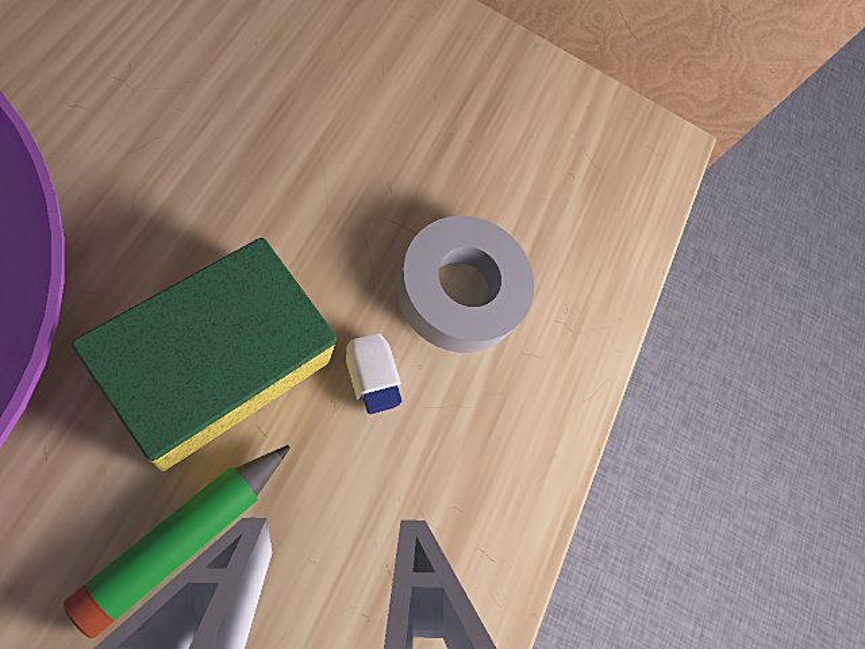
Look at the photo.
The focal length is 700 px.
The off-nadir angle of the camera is 24 degrees.
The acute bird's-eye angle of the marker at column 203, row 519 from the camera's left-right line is 43 degrees.
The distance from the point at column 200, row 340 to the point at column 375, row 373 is 77 mm.
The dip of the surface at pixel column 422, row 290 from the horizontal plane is 0 degrees.
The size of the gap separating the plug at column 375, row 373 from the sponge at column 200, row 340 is 8 mm.
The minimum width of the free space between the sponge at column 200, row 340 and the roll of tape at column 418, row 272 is 44 mm.
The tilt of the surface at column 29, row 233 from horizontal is 32 degrees.
